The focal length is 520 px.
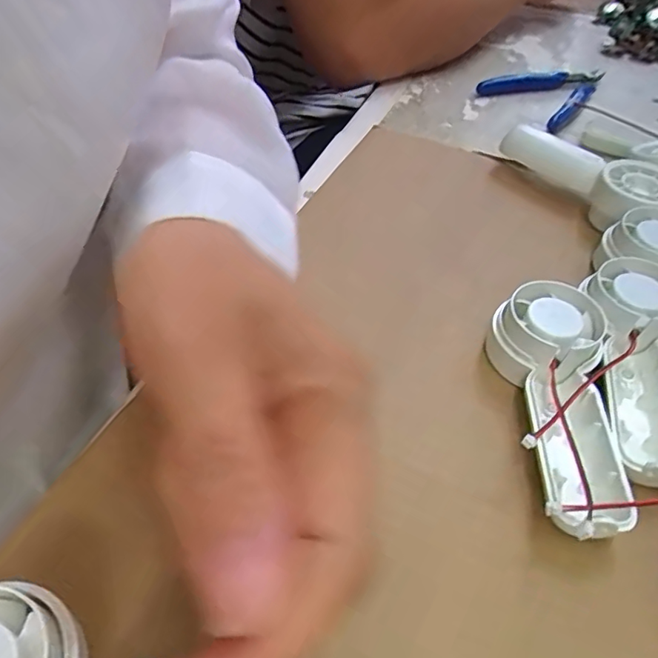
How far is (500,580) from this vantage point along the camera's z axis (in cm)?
18.0

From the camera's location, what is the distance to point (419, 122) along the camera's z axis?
16.08 inches

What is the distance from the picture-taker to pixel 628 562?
18.3 cm

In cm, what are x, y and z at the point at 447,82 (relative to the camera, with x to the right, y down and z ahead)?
(10.4, -21.5, 45.6)

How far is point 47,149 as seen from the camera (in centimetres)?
14.2

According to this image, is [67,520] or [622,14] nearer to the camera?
[67,520]

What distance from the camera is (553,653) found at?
167 millimetres

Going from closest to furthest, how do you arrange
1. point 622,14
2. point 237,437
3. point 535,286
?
point 237,437
point 535,286
point 622,14

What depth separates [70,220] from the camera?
0.487 feet

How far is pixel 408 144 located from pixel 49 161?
28.7 centimetres

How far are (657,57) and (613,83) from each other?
6.8 centimetres

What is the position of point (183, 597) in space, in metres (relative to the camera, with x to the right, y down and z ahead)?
(-0.047, 0.086, 0.168)

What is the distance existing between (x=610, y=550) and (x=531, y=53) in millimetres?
509

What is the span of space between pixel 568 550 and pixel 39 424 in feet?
0.645

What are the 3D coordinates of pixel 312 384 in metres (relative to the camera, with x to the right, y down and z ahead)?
(-0.004, 0.013, 0.118)

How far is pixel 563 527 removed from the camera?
185 mm

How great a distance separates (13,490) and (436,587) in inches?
6.21

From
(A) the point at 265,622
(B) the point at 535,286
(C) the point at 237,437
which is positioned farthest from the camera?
(B) the point at 535,286

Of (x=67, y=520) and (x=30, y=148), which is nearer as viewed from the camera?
(x=30, y=148)

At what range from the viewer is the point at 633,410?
8.88 inches

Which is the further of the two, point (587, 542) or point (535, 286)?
point (535, 286)

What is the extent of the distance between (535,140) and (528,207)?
4.2cm

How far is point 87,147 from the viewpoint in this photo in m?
0.151
